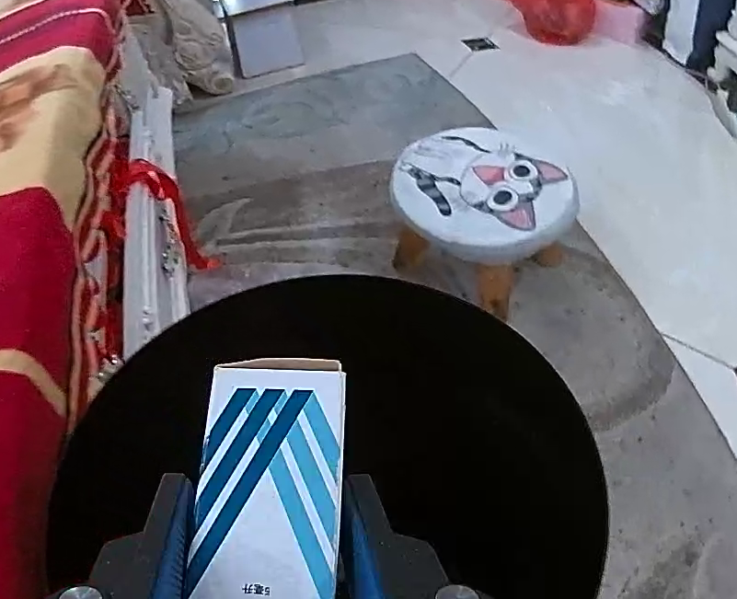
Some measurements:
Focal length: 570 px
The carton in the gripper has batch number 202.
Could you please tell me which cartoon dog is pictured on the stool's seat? It's a cat, not a dog.
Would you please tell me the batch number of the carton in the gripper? Batch number 202.
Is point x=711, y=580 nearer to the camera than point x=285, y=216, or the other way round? point x=711, y=580
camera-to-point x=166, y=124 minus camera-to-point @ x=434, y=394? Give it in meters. 0.765 m
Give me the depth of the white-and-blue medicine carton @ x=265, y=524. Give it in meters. 0.098 m
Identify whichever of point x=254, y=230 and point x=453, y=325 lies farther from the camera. point x=254, y=230
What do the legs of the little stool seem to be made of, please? They appear to be made of wood.
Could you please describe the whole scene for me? A gripper is holding a small printed carton above a round black surface in a home. Behind it, a low stool with a cartoon cat on its seat stands on a grey patterned rug, with pale floor tiles beyond. Along the left side is red and tan patterned fabric.
